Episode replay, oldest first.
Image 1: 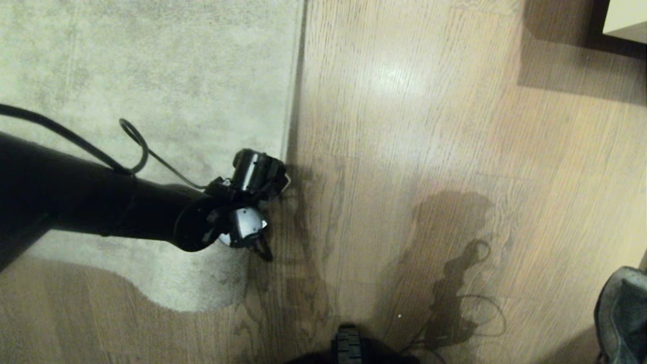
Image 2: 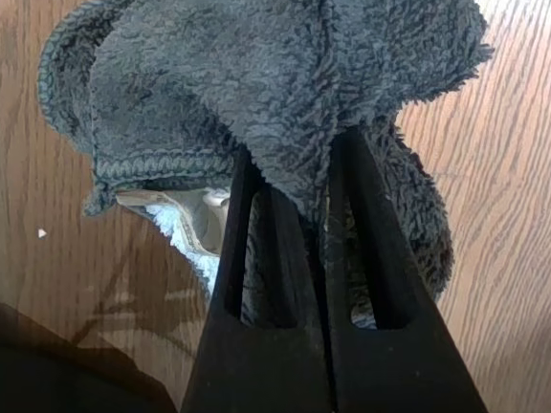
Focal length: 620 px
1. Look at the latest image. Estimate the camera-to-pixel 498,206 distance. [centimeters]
50.0
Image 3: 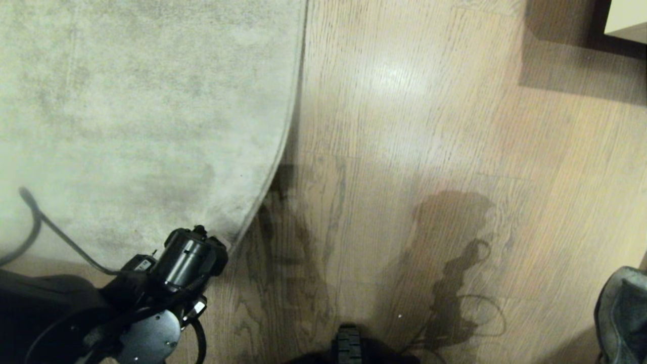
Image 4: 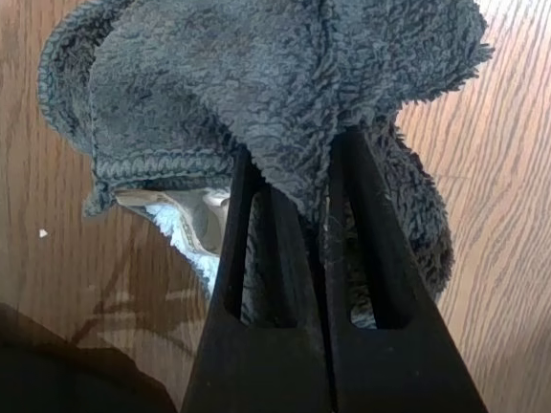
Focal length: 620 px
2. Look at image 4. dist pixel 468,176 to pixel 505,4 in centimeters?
13.2
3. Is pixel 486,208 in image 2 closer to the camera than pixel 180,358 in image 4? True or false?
True.
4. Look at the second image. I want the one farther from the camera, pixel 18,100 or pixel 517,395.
pixel 517,395
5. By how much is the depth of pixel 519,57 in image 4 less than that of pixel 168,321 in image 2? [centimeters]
11.7
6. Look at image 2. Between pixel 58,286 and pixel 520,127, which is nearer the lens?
pixel 520,127
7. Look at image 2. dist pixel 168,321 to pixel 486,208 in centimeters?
28.7
